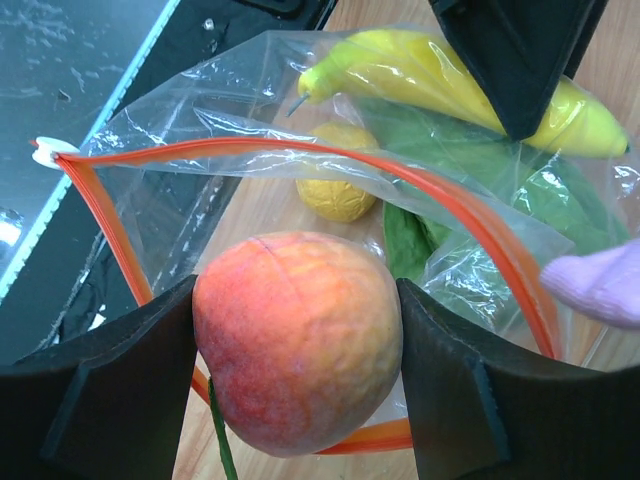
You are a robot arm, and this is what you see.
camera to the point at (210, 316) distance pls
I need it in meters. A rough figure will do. approx. 0.11 m
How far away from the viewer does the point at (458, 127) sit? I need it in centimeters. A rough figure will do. approx. 21 cm
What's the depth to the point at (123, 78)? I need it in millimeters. approx. 330 mm
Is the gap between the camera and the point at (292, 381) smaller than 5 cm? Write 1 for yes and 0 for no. 0
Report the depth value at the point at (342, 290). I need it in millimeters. approx. 110 mm
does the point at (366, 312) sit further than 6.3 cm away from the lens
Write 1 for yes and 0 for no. 1
